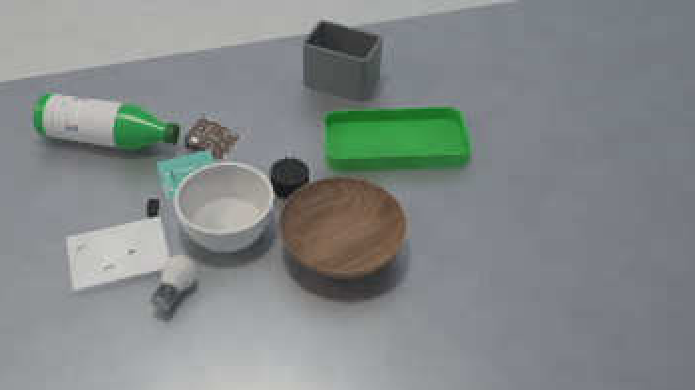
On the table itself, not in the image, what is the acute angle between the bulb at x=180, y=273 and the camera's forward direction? 16°
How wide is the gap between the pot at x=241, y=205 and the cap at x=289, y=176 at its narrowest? 2 centimetres
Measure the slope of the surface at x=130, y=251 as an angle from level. 0°
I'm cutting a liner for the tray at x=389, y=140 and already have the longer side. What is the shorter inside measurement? 10 centimetres
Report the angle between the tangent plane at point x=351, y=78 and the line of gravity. 0°
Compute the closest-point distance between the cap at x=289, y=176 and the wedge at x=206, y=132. 8 centimetres
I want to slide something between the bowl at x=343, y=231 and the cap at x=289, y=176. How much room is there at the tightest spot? 3 centimetres
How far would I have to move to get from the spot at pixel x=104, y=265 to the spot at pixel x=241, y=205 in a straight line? 20 centimetres
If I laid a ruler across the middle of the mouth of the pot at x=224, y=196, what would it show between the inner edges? 12 centimetres
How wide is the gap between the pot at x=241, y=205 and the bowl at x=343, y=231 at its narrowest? 1 centimetre
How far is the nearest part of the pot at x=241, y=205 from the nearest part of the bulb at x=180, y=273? 3 centimetres
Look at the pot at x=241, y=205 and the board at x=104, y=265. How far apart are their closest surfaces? 3 centimetres
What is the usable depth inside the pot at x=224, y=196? 5 centimetres
